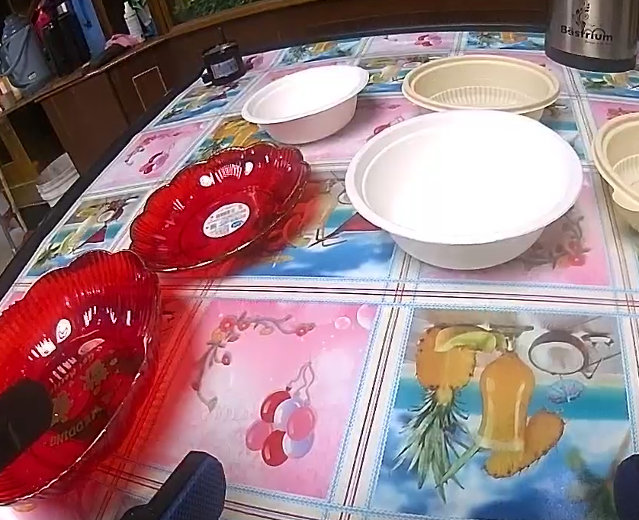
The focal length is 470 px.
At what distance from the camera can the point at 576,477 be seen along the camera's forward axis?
0.174 metres

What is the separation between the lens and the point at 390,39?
0.677 metres

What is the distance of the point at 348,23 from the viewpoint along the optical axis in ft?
4.338

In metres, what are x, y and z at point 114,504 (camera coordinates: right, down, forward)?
(-0.128, 0.135, 0.231)

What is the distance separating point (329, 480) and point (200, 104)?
597 millimetres

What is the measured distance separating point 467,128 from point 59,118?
1.827 meters

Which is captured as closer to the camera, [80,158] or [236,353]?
[236,353]

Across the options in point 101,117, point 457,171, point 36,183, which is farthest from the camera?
point 36,183

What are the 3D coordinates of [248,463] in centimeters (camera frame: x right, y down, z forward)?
(-4.1, 10.5, 23.0)

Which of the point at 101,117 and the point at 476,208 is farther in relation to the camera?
the point at 101,117

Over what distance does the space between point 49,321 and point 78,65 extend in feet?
5.499

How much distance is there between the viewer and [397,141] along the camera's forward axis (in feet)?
1.106

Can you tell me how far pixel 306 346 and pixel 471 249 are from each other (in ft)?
0.368

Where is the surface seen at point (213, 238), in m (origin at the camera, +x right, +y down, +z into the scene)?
(-0.089, -0.019, 0.390)

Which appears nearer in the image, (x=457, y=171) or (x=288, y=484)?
(x=288, y=484)

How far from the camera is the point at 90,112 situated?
158.8 centimetres

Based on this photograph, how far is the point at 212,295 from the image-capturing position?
1.115 feet

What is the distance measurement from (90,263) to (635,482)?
0.378 meters

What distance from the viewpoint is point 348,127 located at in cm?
47.6

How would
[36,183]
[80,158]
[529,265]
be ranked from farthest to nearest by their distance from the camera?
[36,183], [80,158], [529,265]

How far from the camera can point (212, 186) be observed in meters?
0.429

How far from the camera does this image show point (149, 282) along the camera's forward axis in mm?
306

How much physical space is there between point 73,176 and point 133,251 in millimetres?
1832
